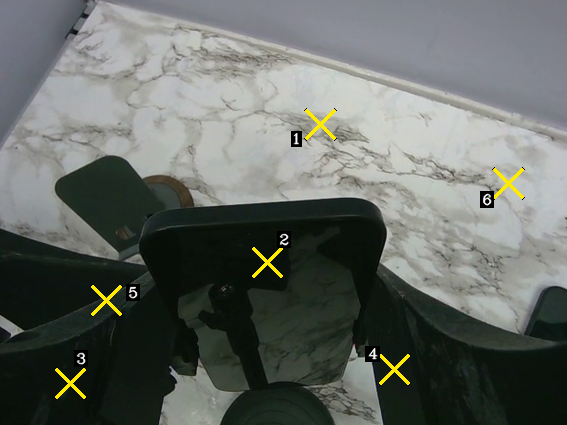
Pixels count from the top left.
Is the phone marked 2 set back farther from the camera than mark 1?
no
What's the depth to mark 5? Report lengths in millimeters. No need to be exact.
101 millimeters
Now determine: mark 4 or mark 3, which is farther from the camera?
mark 4
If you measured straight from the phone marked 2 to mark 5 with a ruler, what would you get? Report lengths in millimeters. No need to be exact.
46 millimeters
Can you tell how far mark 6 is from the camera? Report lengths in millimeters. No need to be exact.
361 millimeters
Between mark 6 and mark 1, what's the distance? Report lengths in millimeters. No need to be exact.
205 millimeters
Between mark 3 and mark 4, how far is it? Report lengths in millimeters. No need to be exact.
79 millimeters
